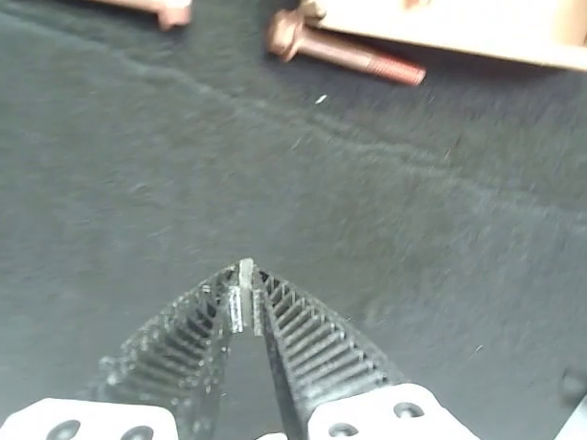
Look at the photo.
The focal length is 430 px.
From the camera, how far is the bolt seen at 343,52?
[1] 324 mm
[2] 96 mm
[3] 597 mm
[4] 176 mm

4

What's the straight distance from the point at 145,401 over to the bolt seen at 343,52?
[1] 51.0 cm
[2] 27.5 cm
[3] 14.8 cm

3

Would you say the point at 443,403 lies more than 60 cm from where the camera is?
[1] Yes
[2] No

2

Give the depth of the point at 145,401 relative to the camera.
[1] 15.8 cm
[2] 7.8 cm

2

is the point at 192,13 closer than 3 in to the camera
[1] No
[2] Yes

1

